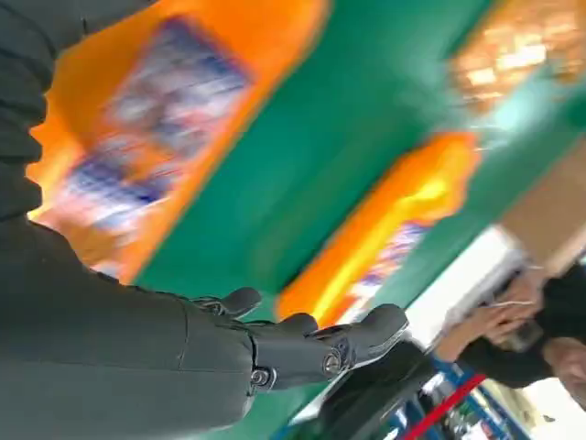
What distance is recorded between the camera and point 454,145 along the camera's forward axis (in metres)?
0.375

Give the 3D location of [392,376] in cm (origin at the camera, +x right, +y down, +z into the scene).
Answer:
(22.5, 35.4, 88.3)

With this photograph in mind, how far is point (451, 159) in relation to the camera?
37.6 cm

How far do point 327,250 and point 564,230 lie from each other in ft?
1.701

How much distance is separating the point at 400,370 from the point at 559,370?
667 mm

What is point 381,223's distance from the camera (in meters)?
0.388

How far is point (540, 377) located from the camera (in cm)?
127.2

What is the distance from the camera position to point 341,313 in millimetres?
430

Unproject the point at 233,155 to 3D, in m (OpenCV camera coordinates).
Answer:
(-0.043, -0.047, 0.290)

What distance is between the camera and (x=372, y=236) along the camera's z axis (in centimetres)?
39.1

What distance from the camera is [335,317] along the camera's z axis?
0.430 metres

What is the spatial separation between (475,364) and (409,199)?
1.224 metres

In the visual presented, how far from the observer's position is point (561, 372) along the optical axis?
1178mm

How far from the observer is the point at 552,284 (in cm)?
133.1

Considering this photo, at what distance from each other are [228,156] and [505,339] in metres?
1.120

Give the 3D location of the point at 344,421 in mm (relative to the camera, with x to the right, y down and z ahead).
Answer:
(123, 475, 924)
